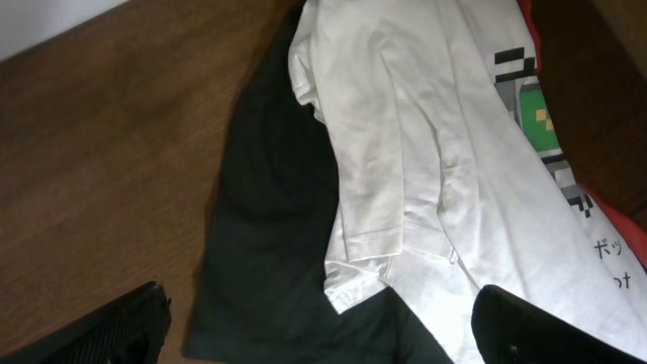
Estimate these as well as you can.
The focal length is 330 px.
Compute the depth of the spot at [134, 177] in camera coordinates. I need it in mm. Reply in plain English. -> Along the camera's viewing axis, the spot at [134, 177] is 283 millimeters out.
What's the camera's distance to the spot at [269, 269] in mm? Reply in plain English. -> The scene depth at the spot at [269, 269] is 277 millimeters.
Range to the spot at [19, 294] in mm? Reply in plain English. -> Along the camera's viewing axis, the spot at [19, 294] is 266 millimeters out.
